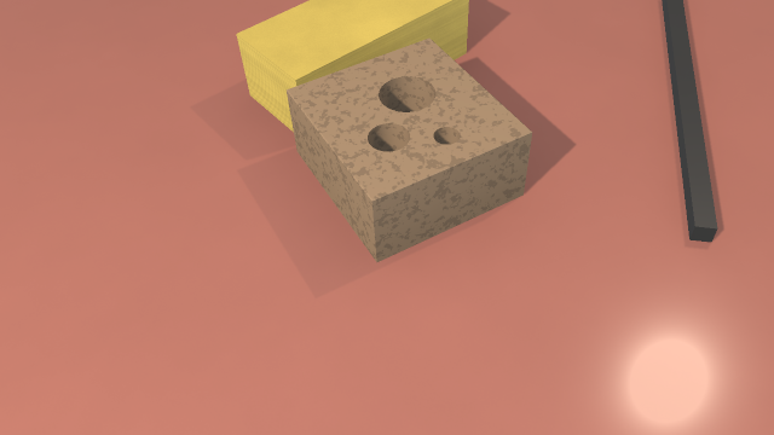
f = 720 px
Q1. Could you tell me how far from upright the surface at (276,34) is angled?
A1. about 90 degrees

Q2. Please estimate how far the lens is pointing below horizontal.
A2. about 48 degrees

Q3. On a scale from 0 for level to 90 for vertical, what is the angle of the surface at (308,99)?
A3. about 0 degrees

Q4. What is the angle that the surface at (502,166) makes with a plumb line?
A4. about 0 degrees

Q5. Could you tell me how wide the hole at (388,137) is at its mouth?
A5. about 1.9 cm

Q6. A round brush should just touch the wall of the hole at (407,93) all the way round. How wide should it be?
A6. about 2.8 cm

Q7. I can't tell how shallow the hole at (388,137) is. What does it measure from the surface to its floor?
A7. about 1.4 cm

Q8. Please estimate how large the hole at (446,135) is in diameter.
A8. about 1.2 cm

